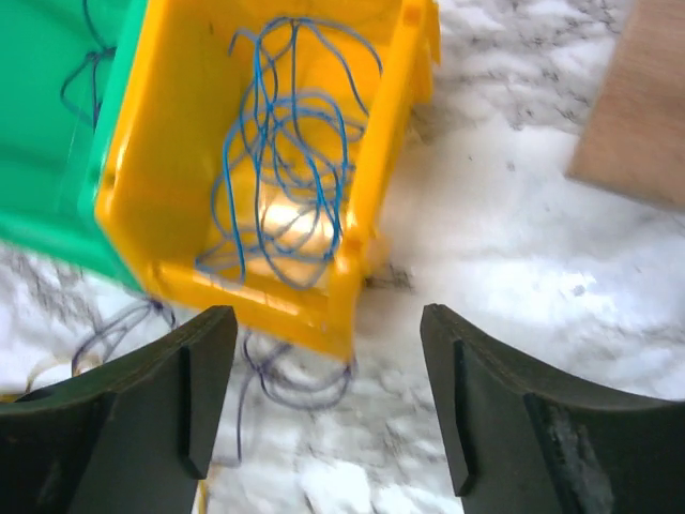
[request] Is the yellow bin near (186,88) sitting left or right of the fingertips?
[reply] Left.
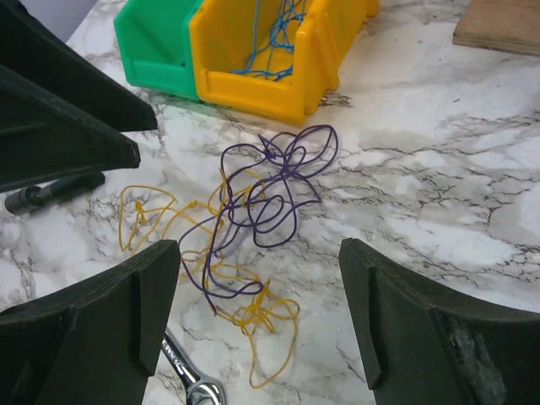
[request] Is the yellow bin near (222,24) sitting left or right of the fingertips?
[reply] Left.
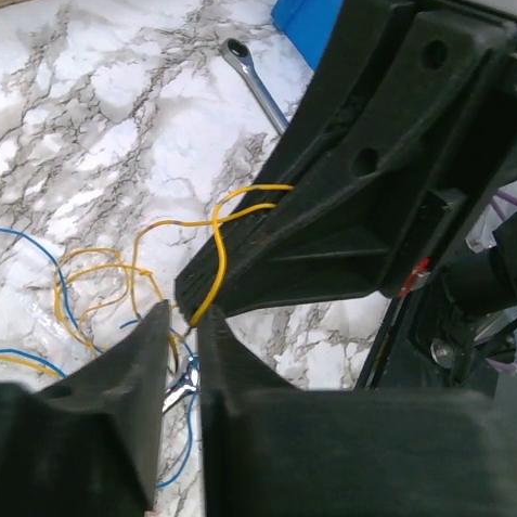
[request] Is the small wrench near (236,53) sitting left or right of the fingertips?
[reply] Right.
